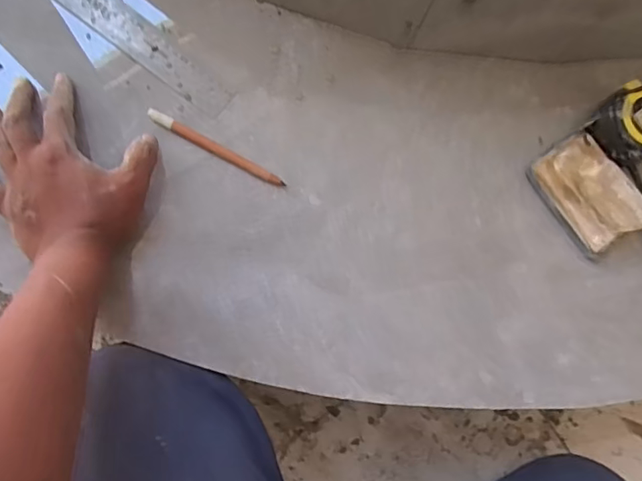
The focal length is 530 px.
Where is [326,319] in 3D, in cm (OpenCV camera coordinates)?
(0.5, 6.9, 46.4)

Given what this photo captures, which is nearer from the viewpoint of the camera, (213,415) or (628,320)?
(213,415)

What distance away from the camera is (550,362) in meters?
0.49

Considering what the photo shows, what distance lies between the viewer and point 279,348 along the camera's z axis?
1.492ft

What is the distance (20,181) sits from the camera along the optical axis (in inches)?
15.87

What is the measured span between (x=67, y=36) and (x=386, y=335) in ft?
1.26

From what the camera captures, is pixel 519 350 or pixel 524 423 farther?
pixel 524 423

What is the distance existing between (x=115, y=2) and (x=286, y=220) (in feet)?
0.82

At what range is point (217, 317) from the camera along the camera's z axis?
44.7 centimetres

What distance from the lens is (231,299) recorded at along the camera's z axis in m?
0.45

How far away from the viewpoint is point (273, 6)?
1.598 ft

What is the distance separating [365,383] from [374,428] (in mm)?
215

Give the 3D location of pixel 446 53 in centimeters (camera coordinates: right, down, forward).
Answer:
(11.8, -17.7, 50.7)

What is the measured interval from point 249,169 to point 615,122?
0.34m

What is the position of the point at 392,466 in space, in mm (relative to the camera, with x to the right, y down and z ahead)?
(86, 273, 643)

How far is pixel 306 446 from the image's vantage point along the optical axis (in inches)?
24.79

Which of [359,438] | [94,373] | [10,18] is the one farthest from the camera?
[359,438]

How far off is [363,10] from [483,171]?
0.603 ft

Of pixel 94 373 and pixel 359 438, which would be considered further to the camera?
pixel 359 438

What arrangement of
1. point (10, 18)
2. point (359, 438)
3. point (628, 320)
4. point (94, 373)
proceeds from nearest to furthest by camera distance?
point (94, 373)
point (10, 18)
point (628, 320)
point (359, 438)

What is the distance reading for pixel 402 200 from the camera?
0.49 metres

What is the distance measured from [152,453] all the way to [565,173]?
0.42 metres

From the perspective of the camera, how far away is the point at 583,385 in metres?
0.50
